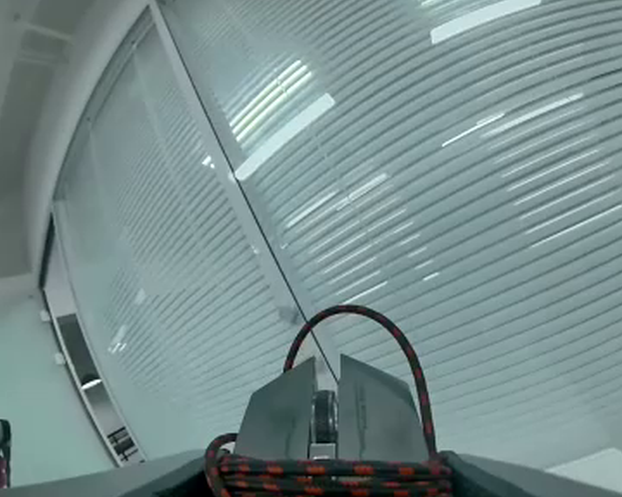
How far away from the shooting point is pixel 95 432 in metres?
1.27

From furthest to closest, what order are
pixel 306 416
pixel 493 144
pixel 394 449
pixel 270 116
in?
pixel 270 116
pixel 493 144
pixel 306 416
pixel 394 449

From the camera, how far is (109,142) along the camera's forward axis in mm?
892

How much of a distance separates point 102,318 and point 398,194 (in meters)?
1.21

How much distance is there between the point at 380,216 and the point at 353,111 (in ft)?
0.66

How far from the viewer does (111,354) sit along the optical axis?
3.022 ft

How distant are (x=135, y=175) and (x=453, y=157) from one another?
880 mm

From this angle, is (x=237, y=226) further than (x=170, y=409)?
No

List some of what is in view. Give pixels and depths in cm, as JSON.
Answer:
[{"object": "mouse", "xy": [329, 406], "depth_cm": 9.8}]

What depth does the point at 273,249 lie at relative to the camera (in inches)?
20.69

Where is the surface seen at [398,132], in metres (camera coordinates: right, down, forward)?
(0.141, -0.199, 0.426)

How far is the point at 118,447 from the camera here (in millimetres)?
1504

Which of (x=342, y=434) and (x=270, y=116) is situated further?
(x=270, y=116)

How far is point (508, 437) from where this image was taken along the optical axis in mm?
300

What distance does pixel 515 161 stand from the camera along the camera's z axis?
34.4cm

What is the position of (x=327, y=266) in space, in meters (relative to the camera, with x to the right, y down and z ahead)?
(0.030, 0.032, 0.475)

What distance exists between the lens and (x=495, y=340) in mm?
341

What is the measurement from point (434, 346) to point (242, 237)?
17.32 inches
